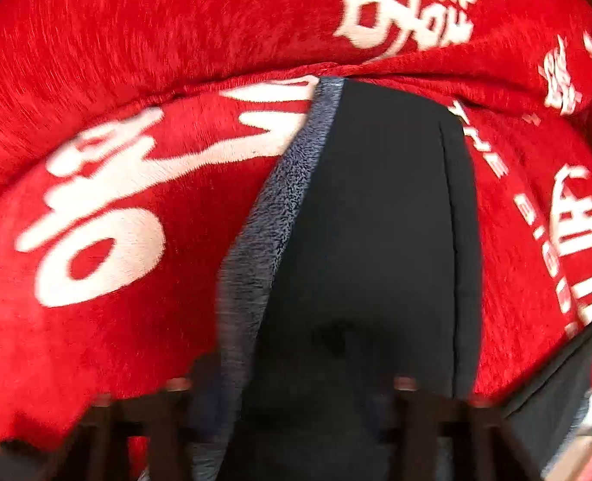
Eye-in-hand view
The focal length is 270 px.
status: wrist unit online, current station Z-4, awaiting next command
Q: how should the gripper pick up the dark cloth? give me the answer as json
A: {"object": "dark cloth", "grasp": "pinch a fold or edge of the fabric", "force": "gentle", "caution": "avoid grabbing the fabric underneath, and lift slowly"}
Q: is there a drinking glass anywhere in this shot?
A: no, there's no drinking glass in view.
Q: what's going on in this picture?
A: a dark piece of cloth with a greyish strip along one edge lies on red fabric printed with white characters, with blurry dark gripper parts at the bottom.
Q: Of the point at (375, 240) and point (223, 192), which one is farther from the camera? Return JSON.
A: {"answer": "point (223, 192)"}
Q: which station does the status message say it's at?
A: station Z-4
